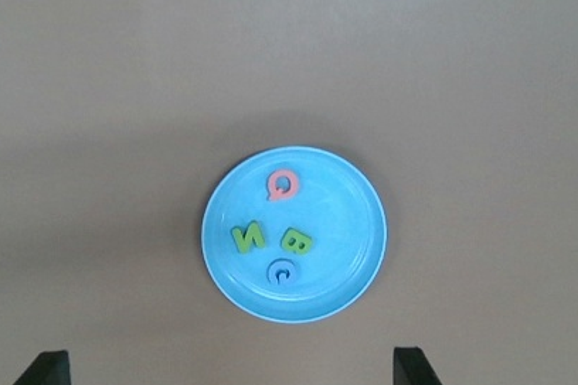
end effector advance needed to reach the blue plate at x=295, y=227 (inches) ... 17.3
the blue plate L-R distance from jaws (inches; count left as positive) ... -1.8
